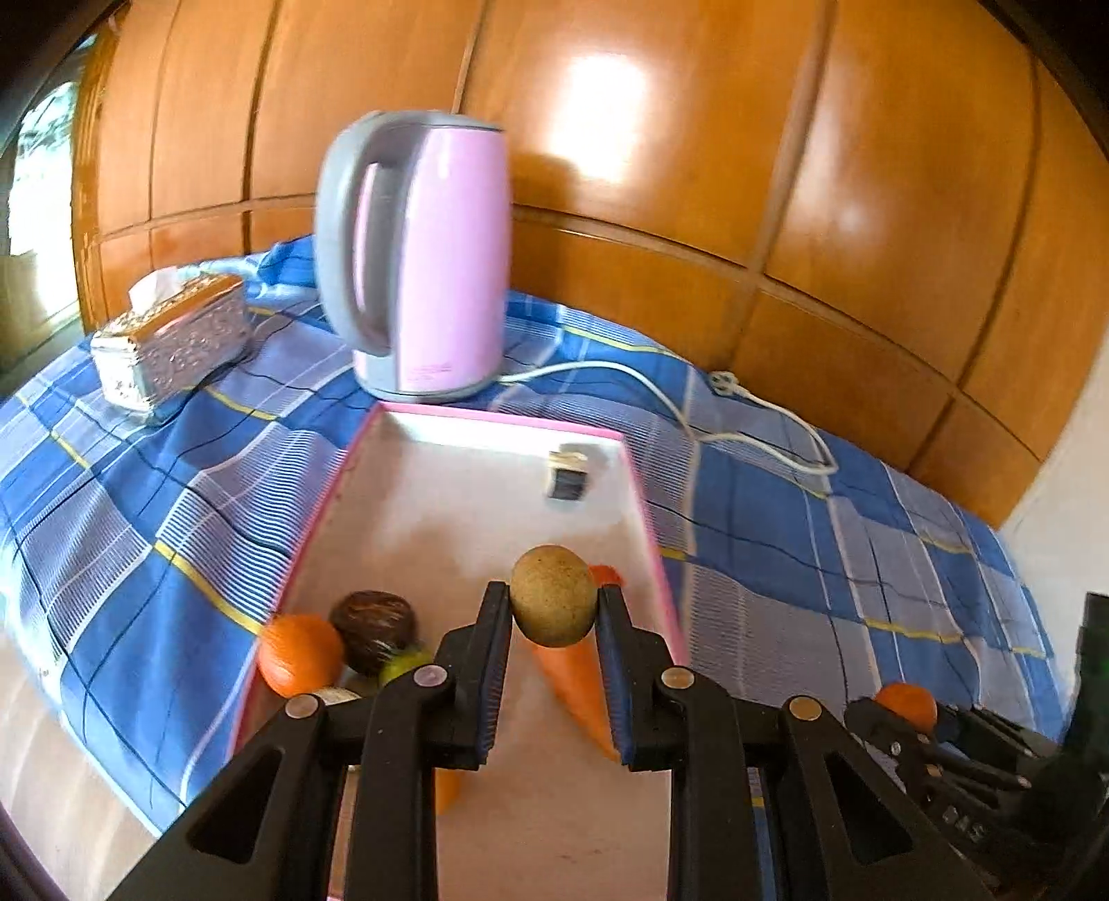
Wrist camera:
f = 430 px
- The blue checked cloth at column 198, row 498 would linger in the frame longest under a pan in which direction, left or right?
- Left.
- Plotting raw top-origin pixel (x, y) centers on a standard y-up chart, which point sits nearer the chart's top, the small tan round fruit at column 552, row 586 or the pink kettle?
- The small tan round fruit.
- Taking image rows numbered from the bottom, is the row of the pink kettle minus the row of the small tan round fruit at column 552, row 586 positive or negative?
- Positive.
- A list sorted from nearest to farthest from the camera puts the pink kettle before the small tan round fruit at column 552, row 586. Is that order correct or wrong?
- Wrong.
